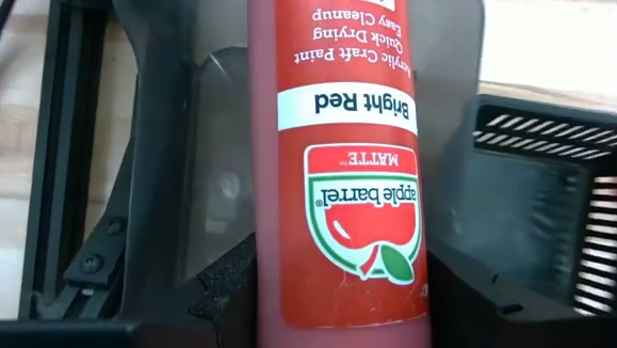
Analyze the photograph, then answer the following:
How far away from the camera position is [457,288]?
0.071 metres

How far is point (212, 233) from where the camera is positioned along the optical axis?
0.662ft

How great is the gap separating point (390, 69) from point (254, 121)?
3.4cm

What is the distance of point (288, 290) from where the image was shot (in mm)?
70

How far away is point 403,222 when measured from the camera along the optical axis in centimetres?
7.3

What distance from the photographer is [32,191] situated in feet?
0.609

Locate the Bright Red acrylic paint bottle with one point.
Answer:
(346, 161)

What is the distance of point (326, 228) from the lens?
0.069 meters

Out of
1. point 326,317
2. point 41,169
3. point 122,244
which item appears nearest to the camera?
point 326,317

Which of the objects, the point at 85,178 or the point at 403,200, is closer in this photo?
the point at 403,200

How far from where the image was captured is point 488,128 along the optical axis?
173mm

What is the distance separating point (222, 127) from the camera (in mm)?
205

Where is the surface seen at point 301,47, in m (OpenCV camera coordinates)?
(-0.002, -0.028, 0.077)

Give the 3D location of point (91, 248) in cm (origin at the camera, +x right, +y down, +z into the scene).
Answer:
(-9.5, 3.2, 14.7)

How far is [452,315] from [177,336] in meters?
0.057

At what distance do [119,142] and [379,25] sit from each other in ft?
0.595

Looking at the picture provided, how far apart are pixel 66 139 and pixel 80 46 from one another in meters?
0.053

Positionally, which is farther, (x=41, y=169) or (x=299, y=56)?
(x=41, y=169)
